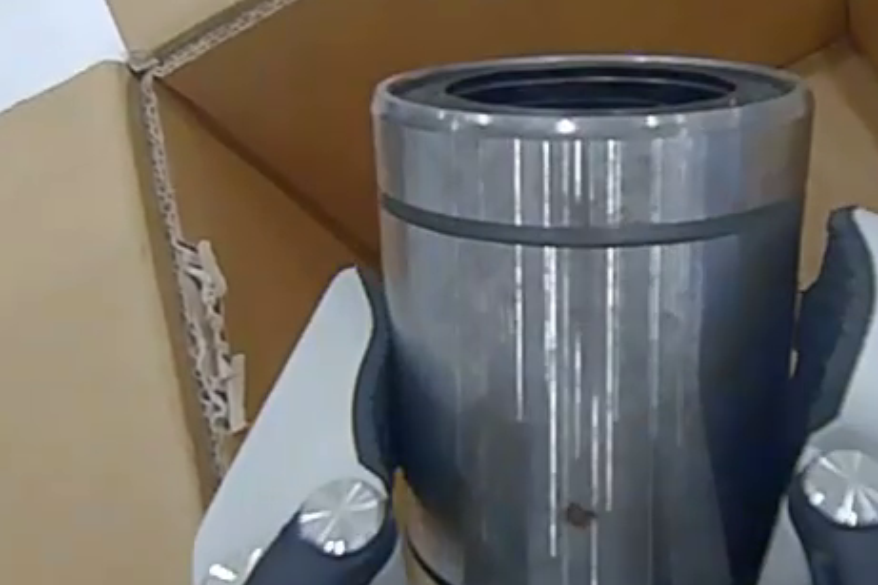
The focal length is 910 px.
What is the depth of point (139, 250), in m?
0.23
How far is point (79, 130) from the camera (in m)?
0.25
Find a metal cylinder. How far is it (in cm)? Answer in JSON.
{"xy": [595, 187], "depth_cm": 9.2}
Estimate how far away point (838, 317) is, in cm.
10.4
